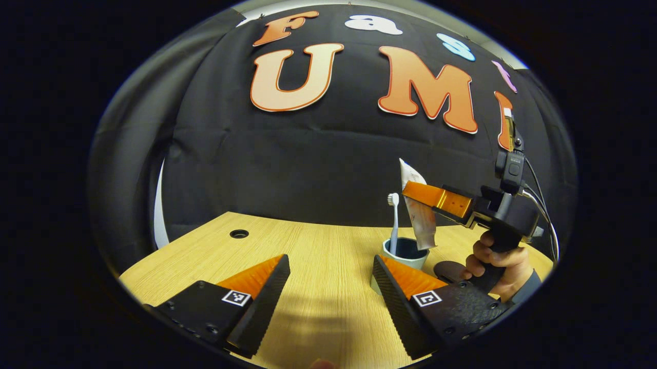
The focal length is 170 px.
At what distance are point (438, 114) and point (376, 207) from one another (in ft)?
1.363

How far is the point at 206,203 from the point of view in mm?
523

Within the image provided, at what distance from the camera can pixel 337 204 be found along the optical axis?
1.696 ft

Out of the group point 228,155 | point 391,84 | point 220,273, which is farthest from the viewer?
point 228,155

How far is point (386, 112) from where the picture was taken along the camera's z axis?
42.1 cm

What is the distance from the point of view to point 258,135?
18.52 inches

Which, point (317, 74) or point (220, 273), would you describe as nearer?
point (220, 273)

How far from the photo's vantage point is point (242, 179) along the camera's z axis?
513mm

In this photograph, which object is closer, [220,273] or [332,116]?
[220,273]

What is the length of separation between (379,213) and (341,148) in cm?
26.9

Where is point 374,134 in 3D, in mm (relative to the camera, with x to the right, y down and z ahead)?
(138, -173, 445)

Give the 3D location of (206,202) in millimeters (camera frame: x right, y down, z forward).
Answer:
(-487, 74, 523)

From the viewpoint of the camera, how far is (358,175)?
1.593 ft

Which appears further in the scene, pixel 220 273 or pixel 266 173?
pixel 266 173

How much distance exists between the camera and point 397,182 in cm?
48.3

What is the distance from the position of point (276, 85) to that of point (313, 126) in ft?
0.703

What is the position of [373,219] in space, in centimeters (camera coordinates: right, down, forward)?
(15.4, 12.6, 52.5)

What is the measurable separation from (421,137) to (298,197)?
452 millimetres

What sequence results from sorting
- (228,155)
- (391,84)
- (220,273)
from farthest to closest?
1. (228,155)
2. (391,84)
3. (220,273)

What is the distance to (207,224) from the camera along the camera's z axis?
423 mm

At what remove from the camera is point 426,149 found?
442mm

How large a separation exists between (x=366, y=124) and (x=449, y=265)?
49.1 centimetres

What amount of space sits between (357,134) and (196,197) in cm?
65.0
